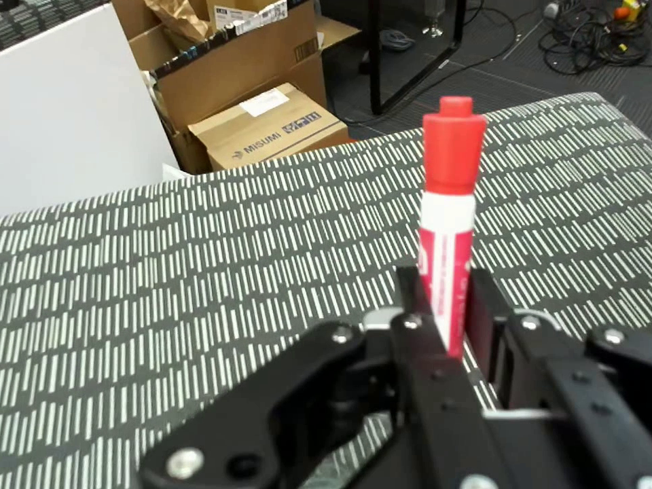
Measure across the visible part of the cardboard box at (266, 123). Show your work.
Actual size ≈ 29.1 cm
Edge pixels: (199, 139), (325, 110)
Size in the image = sqrt((325 - 199)^2 + (139 - 110)^2) = 129 px
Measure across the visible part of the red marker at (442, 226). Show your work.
Actual size ≈ 1.7 cm
Edge pixels: (420, 226), (473, 228)
Size in the image = sqrt((473 - 420)^2 + (228 - 226)^2) = 53 px
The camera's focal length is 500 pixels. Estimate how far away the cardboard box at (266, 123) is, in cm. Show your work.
Distance from the camera = focal length * actual size / size in the image = 500 * 29.1 / 129 = 112.8 cm
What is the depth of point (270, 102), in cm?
117.8
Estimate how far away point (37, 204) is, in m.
0.885
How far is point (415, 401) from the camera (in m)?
0.091
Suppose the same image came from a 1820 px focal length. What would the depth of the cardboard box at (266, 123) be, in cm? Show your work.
Distance from the camera = focal length * actual size / size in the image = 1820 * 29.1 / 129 = 410.6 cm
